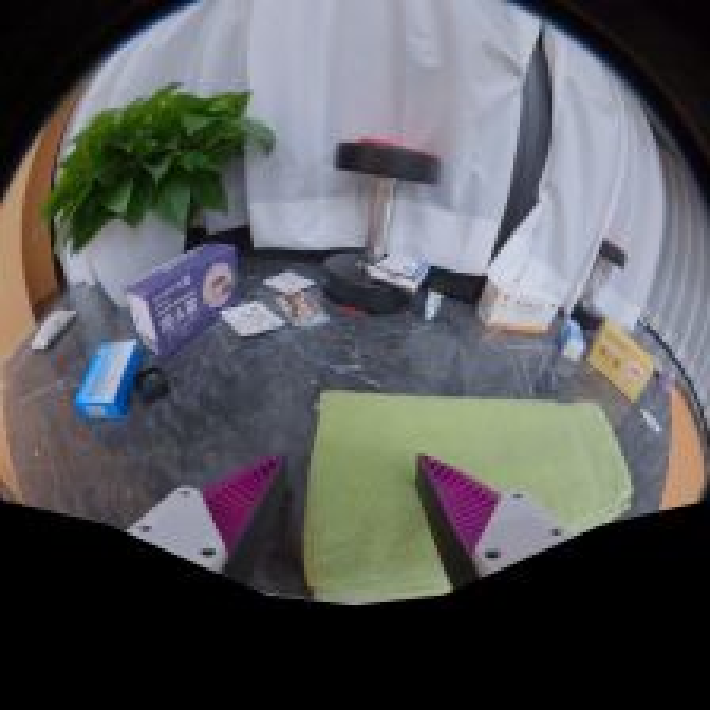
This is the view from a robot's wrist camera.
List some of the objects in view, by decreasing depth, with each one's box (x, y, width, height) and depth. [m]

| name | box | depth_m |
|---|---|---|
| small flat packet | [263, 269, 51, 26] | 0.479 |
| white tube | [425, 288, 19, 32] | 0.455 |
| white orange box | [475, 279, 86, 57] | 0.434 |
| small flat packet | [276, 292, 54, 34] | 0.419 |
| small blue white box | [561, 320, 25, 41] | 0.416 |
| small flat packet | [374, 254, 54, 25] | 0.416 |
| black dumbbell | [323, 139, 118, 175] | 0.408 |
| small flat packet | [222, 301, 63, 35] | 0.381 |
| purple box | [127, 244, 111, 114] | 0.292 |
| black round cap | [136, 368, 35, 35] | 0.251 |
| green towel | [304, 393, 327, 209] | 0.168 |

